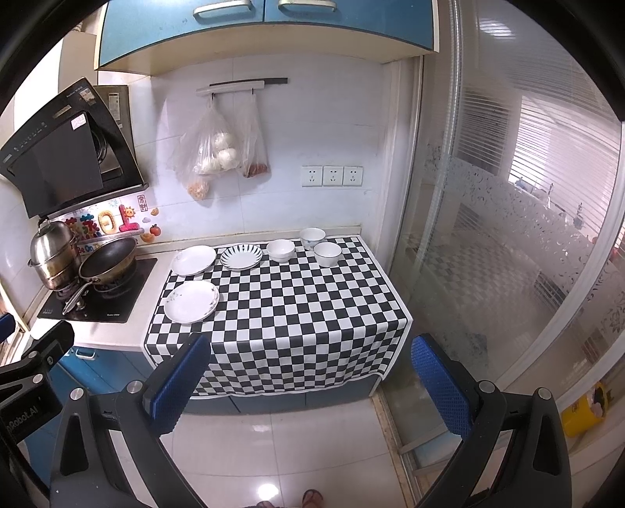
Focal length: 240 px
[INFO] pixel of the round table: No round table visible
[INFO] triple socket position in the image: <332, 176>
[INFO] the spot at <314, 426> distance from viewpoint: 40.8 inches
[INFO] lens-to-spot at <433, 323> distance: 30.5 inches
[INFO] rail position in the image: <277, 81>
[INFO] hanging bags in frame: Y
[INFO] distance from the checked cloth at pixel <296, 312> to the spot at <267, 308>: 3.7 inches
